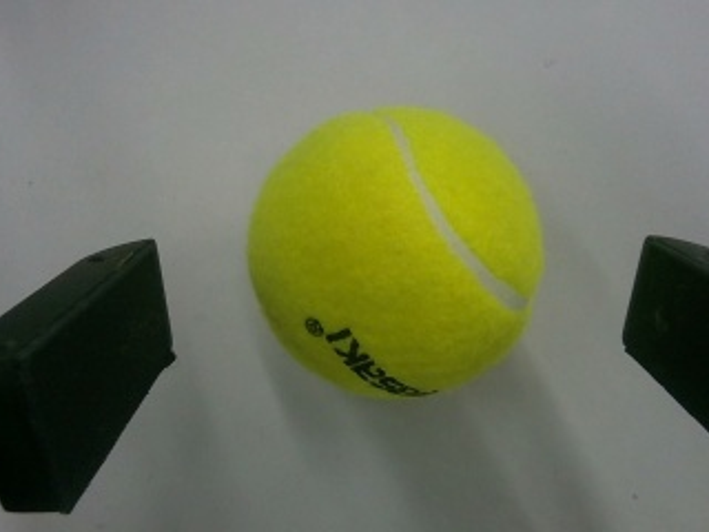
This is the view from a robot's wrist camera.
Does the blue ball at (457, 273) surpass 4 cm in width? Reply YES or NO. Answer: I can't see the blue ball here.
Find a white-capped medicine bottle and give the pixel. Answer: I don't see the white-capped medicine bottle anywhere in the frame.
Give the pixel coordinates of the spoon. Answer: I don't see any spoon in this image.
What width must the gripper clear to close on the ball at (397, 249)? Answer: It's about 5.9 cm across.
